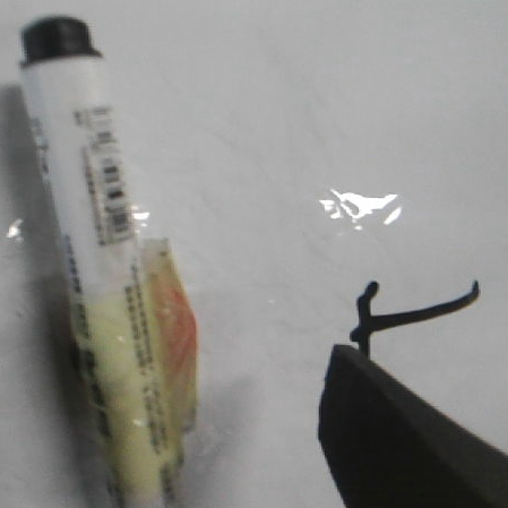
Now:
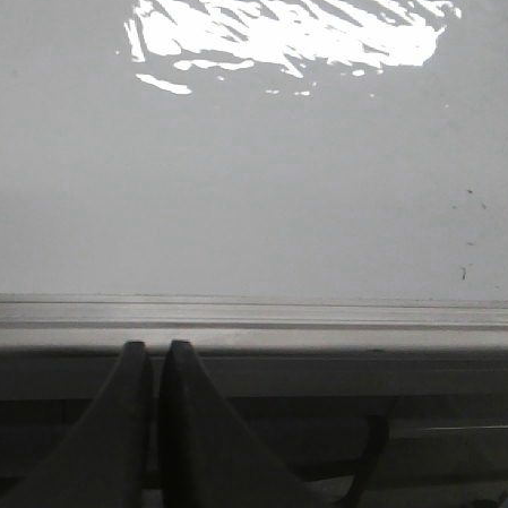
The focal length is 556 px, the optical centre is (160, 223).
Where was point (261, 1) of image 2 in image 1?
out of view
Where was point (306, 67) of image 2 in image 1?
out of view
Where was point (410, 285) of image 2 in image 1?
out of view
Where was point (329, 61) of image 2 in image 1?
out of view
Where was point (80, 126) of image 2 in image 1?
out of view
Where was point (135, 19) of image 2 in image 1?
out of view
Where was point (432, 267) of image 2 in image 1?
out of view
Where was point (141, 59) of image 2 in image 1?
out of view
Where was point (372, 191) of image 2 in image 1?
out of view
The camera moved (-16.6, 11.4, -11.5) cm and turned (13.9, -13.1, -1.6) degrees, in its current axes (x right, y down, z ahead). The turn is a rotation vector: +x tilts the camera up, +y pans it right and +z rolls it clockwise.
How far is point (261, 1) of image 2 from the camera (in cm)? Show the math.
Match in image 1: out of view, so can't triangulate
Estimated depth ≈ 21.5 cm
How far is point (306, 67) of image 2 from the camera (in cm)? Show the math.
Match in image 1: out of view, so can't triangulate
Estimated depth ≈ 21.4 cm
